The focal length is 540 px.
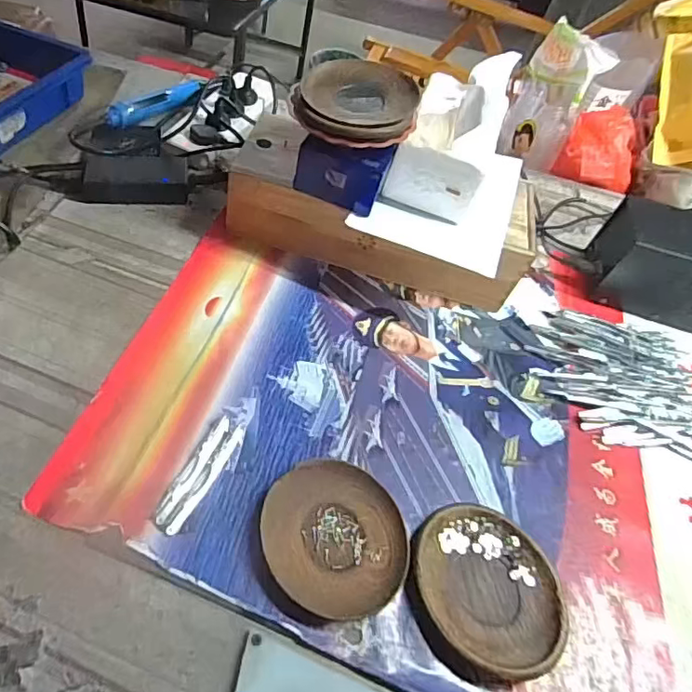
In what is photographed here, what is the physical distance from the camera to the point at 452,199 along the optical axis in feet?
1.848

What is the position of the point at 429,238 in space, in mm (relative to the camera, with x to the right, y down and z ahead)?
(84, -117, 574)

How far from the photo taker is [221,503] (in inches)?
18.29

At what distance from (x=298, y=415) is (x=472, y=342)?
222mm

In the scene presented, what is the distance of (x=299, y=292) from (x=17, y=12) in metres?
1.363

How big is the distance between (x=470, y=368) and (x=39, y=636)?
1.468ft

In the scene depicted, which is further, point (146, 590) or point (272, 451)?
point (272, 451)

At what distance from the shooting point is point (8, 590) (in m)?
0.390

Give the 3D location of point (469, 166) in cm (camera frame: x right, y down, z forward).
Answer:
(11.7, -17.7, 52.6)

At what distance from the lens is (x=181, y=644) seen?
40.6cm

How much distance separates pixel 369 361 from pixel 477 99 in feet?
0.921

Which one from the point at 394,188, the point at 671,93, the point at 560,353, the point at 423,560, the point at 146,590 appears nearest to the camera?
the point at 146,590

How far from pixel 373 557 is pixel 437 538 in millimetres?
57

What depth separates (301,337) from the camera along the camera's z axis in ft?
1.910

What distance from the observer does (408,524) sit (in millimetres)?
492

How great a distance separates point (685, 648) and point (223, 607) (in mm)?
353

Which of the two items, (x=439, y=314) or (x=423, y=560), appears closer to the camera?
(x=423, y=560)

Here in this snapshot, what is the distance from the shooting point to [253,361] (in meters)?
0.549

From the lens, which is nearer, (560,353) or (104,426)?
(104,426)

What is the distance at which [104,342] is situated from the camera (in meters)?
0.521

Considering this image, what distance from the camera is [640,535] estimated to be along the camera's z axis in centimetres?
54.2

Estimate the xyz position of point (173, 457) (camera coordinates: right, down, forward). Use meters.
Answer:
(-0.153, 0.094, 0.474)

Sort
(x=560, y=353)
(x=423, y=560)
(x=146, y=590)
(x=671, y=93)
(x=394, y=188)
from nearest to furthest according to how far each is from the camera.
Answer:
(x=146, y=590), (x=423, y=560), (x=394, y=188), (x=560, y=353), (x=671, y=93)
